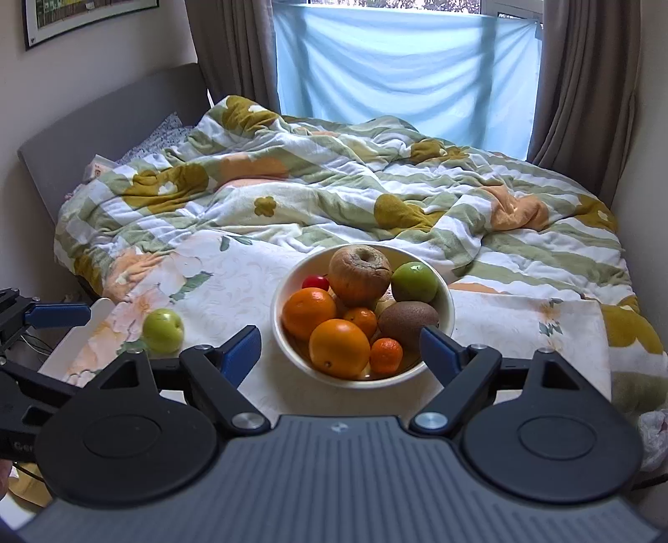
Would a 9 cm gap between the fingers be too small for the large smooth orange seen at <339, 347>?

No.

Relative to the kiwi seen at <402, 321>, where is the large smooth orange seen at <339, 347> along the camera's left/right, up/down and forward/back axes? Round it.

Left: 6 cm, then down: 2 cm, then back: 3 cm.

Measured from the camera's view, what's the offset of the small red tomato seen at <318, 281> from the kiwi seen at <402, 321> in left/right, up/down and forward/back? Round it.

Left: 8 cm, then up: 4 cm, then forward: 5 cm.

